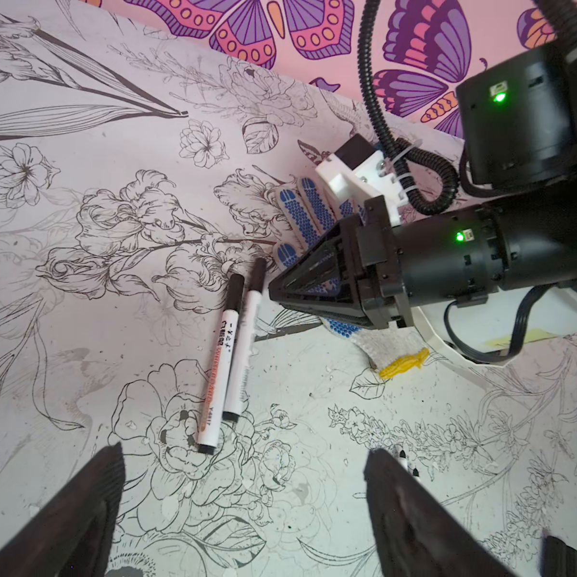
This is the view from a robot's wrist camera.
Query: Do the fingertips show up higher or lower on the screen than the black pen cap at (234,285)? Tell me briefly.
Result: The fingertips are lower in the camera image.
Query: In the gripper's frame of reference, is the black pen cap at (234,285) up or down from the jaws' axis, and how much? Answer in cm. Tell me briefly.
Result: Move 4 centimetres down.
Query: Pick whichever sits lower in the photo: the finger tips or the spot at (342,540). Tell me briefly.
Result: The spot at (342,540) is lower in the photo.
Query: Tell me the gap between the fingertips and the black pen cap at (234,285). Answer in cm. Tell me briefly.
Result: Distance is 20 centimetres.
